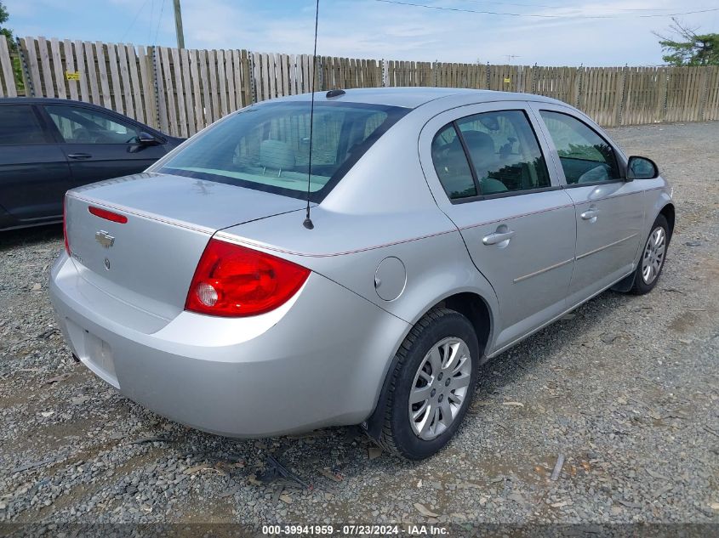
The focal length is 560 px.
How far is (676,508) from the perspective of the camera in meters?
2.28

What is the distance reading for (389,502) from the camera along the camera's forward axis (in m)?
2.31

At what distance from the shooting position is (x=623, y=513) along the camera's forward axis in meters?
2.25

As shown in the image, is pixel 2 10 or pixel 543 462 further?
pixel 2 10

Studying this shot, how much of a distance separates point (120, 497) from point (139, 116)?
28.2 ft

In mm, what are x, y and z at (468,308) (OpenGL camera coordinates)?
(542, -195, -2785)

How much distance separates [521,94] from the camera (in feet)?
10.9

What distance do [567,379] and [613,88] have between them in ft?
61.3

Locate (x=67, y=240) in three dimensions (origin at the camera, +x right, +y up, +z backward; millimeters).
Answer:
(-1409, 140, -2701)

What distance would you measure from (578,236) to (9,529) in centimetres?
311

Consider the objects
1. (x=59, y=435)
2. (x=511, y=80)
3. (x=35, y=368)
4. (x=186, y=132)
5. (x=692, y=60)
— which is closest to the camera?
(x=59, y=435)

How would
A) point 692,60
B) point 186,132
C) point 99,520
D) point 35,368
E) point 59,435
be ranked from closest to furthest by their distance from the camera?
point 99,520
point 59,435
point 35,368
point 186,132
point 692,60

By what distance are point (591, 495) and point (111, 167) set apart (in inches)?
231

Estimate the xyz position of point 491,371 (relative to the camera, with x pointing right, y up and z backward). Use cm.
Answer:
(81, -63, -343)

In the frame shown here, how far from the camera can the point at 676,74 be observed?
2131 cm

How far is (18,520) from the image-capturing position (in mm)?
2174

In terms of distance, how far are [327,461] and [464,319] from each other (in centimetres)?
90

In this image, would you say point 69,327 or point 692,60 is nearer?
point 69,327

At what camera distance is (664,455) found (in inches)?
103

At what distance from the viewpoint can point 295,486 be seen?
7.83 feet

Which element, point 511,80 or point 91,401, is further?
point 511,80

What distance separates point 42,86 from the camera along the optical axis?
8.58 m

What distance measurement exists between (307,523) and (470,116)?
2.04m
